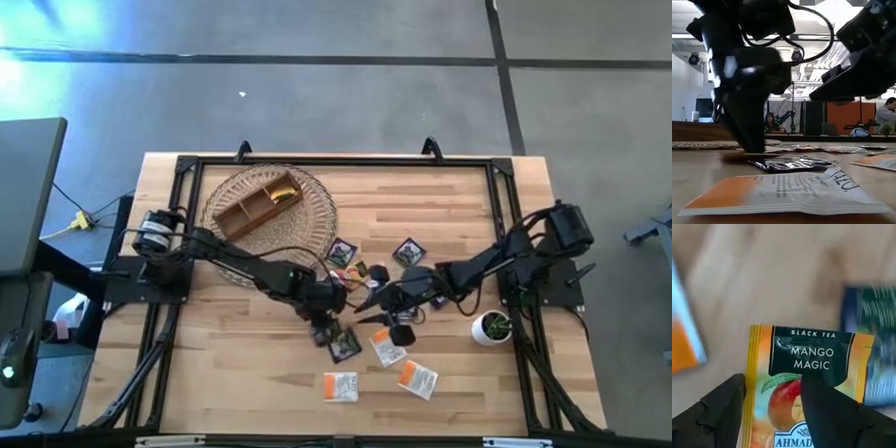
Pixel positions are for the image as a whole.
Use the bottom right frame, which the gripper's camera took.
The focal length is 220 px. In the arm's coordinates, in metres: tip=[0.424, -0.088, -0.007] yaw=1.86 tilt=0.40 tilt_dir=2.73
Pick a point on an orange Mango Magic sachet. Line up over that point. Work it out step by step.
Orange Mango Magic sachet: at (784, 406)
Where the gripper would land: (775, 385)
Error right in the picture ≈ 0.001 m
Error up in the picture ≈ -0.009 m
Picture right, in the arm's axes = (cos(yaw), sin(yaw)) = (cos(1.86), sin(1.86)) = (-0.285, 0.958)
Picture up, in the arm's axes = (-sin(yaw), cos(yaw)) = (-0.958, -0.285)
Move = error right × picture right + error up × picture up = 0.001 × (-0.285, 0.958) + (-0.009) × (-0.958, -0.285) = (0.008, 0.004) m
Target = tip + move = (0.424, -0.088) + (0.008, 0.004) = (0.432, -0.084) m
Distance to move = √(0.008² + 0.004²) = 0.009 m
Lined up to begin with (within 0.02 m)? 0.009 < 0.02, so yes
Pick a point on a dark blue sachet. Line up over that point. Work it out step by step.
Dark blue sachet: at (889, 345)
Where the gripper would land: (775, 385)
Error right in the picture ≈ 0.051 m
Error up in the picture ≈ 0.019 m
Picture right, in the arm's axes = (cos(yaw), sin(yaw)) = (cos(1.86), sin(1.86)) = (-0.285, 0.958)
Picture up, in the arm's axes = (-sin(yaw), cos(yaw)) = (-0.958, -0.285)
Move = error right × picture right + error up × picture up = 0.051 × (-0.285, 0.958) + 0.019 × (-0.958, -0.285) = (-0.033, 0.043) m
Target = tip + move = (0.424, -0.088) + (-0.033, 0.043) = (0.391, -0.045) m
Distance to move = √((-0.033)² + 0.043²) = 0.054 m
Lined up to begin with (within 0.02 m)? 0.054 ≥ 0.02, so no
